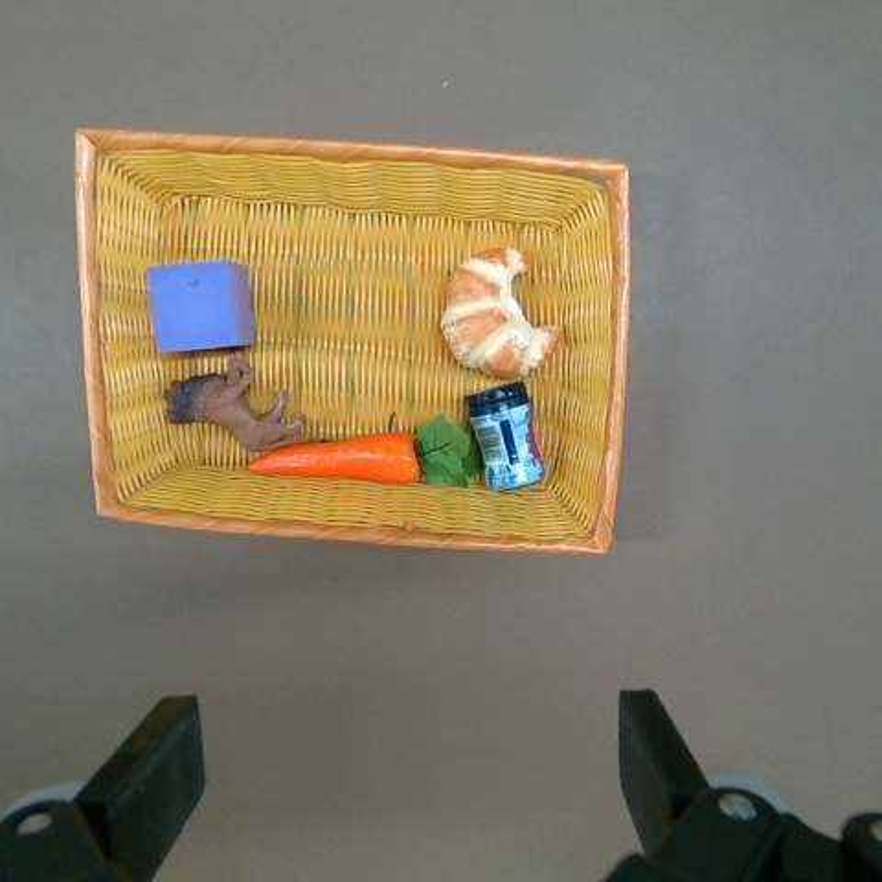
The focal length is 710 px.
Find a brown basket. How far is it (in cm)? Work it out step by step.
Pixel: (351, 234)
Opposite edges: (83, 329), (626, 356)
Apparent span = √((626 − 83)² + (356 − 329)²) = 544 px
Real span ≈ 40.0 cm
Distance from the camera = focal length × real span / apparent span = 710 × 40.0 / 544 = 52.2 cm
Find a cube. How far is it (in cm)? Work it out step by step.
Pixel: (201, 302)
Opposite edges: (150, 310), (251, 301)
Apparent span = √((251 − 150)² + (310 − 301)²) = 101 px
Real span ≈ 7.2 cm
Distance from the camera = focal length × real span / apparent span = 710 × 7.2 / 101 = 50.6 cm
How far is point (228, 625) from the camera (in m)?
0.62
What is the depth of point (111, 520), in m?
0.61
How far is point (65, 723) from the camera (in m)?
0.63
